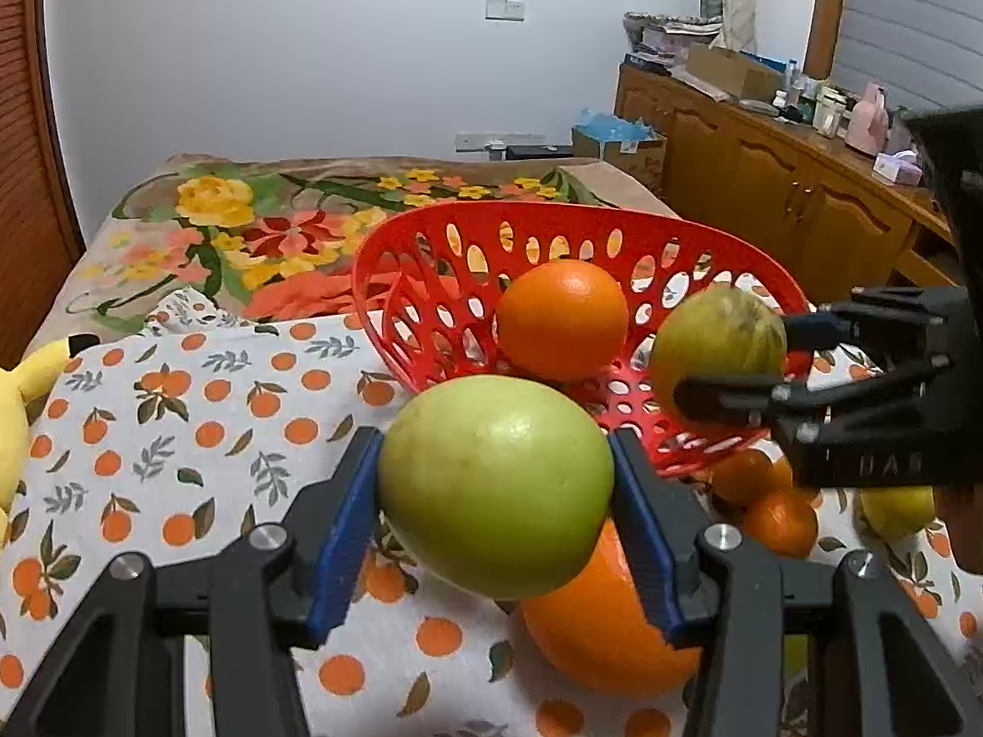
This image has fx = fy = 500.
To push the wooden sideboard located at x=805, y=198 off the farther of the photo's left and right edges, which side of it do I poke, left or right?
right
Hit the wooden sideboard located at x=805, y=198 sideways toward the nearest side edge of the frame. Which way is that, left or right?
right
